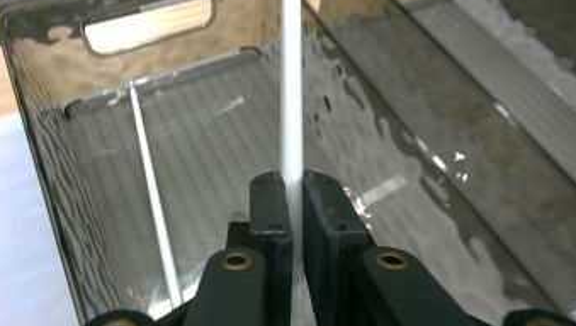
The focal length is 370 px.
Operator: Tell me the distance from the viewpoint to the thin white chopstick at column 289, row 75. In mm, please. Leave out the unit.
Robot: 91
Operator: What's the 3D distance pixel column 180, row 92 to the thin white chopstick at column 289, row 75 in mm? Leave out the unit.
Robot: 190
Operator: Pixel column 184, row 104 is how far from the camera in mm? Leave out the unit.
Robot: 257
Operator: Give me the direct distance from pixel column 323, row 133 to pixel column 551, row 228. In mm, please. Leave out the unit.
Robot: 130
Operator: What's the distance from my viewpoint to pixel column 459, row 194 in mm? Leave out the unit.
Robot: 159
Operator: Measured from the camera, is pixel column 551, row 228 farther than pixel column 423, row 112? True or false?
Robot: False
